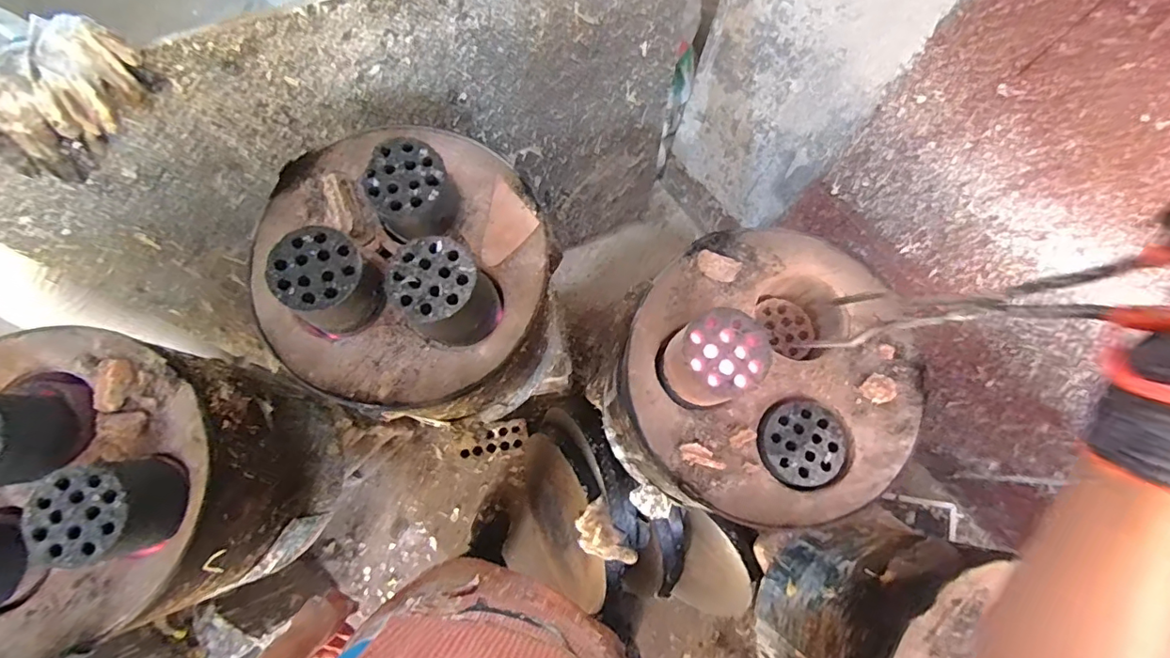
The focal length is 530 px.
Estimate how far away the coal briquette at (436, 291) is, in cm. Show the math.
Opposite edges: (385, 291), (499, 291)
Physical size ≈ 13.1 cm
Size in pixels = 499 − 385 = 114 px
Depth = focal length × physical size ÷ size in pixels = 530 × 13.1 ÷ 114 = 60.9 cm
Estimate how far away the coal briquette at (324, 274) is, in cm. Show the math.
Opposite edges: (282, 236), (369, 323)
Physical size ≈ 14.4 cm
Size in pixels = √((369 − 282)² + (323 − 236)²) = 123 px
Depth = focal length × physical size ÷ size in pixels = 530 × 14.4 ÷ 123 = 62.0 cm
